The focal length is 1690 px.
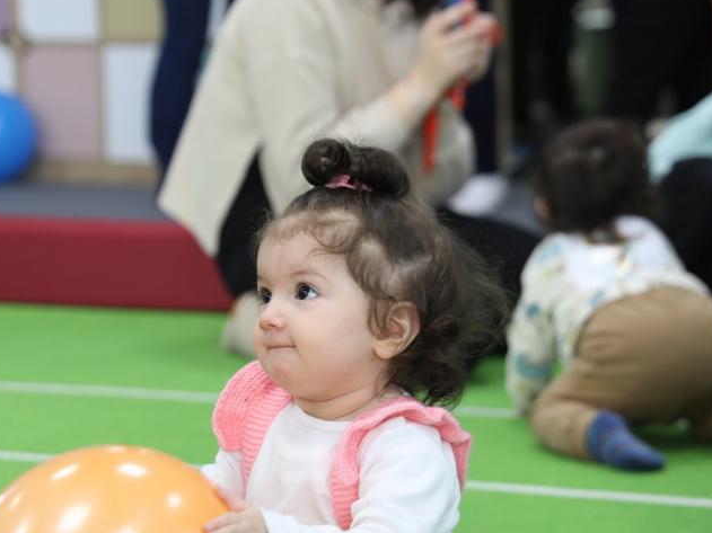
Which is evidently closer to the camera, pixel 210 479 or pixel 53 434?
pixel 210 479

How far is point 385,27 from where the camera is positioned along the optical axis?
3.89 m

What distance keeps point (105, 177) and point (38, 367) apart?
6.88 ft

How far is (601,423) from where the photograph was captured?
3177mm

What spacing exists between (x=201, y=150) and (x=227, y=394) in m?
2.20

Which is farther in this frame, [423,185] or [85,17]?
[85,17]

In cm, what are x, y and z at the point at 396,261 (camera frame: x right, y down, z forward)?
(4, 0, 180)

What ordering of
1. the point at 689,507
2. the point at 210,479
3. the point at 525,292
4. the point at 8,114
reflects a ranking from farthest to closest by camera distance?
the point at 8,114 > the point at 525,292 > the point at 689,507 > the point at 210,479

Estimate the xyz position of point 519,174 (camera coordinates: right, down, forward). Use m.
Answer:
(0.58, -0.33, 6.05)

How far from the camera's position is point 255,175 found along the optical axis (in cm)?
401

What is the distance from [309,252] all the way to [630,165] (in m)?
1.81

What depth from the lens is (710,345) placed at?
3241 mm

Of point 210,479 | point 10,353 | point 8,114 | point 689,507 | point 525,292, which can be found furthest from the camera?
point 8,114

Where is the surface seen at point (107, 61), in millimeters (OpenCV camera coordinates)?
(-872, -721, 5939)

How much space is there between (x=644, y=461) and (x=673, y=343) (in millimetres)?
236

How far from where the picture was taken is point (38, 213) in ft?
16.8

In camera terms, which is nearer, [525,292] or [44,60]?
[525,292]

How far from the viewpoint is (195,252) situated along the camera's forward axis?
477cm

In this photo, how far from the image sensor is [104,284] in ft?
16.0

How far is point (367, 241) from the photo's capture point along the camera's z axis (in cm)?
179

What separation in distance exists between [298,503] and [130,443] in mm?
1535

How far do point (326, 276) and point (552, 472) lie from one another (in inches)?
58.0

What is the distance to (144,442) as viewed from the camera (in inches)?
130
